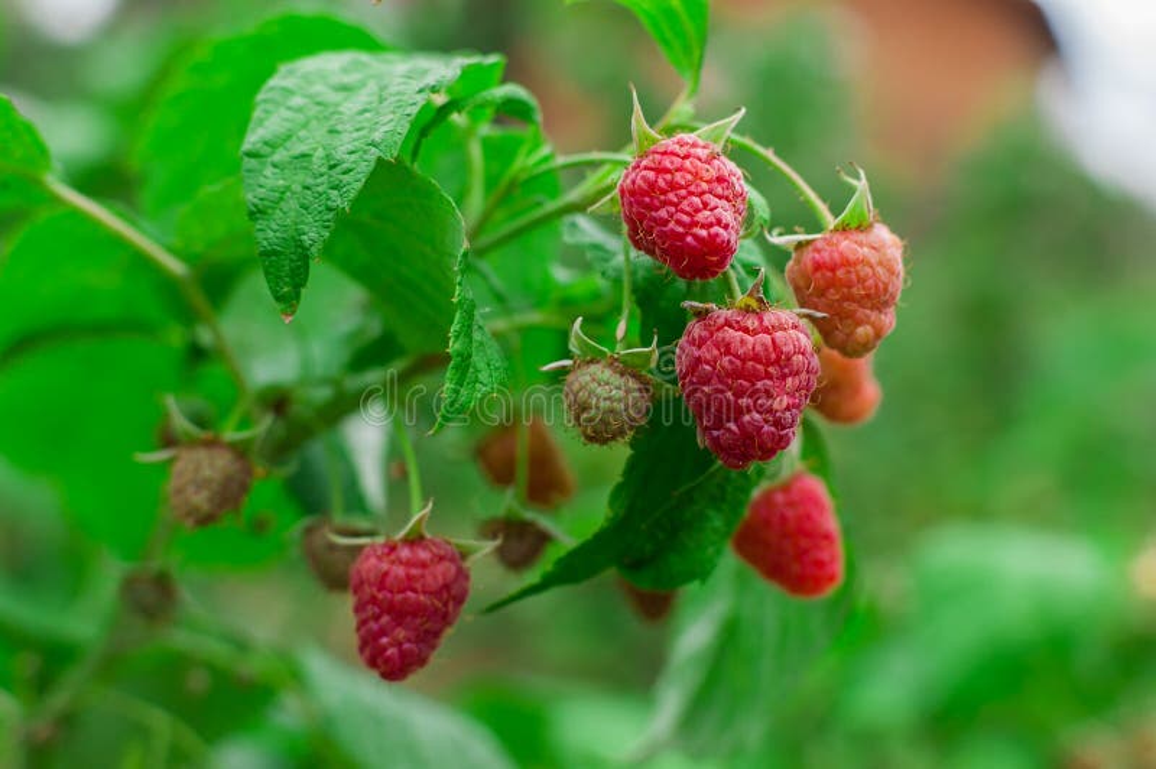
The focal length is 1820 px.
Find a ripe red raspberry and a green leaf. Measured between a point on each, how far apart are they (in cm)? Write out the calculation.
Ripe red raspberry: at (746, 380), depth ≈ 23.3 cm
Green leaf: at (659, 512), depth ≈ 25.3 cm
Offset across the image ≈ 2.1 cm
Depth offset = 25.3 - 23.3 = 2.0 cm
Total distance = √(offset across the image² + depth offset²) = √(2.1² + 2.0²) = 2.9 cm
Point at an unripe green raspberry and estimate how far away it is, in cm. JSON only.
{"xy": [606, 401], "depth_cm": 24.3}
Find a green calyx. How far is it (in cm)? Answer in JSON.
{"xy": [603, 353], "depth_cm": 25.3}
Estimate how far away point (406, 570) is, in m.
0.26
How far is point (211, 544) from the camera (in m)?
0.38
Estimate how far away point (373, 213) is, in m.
0.26
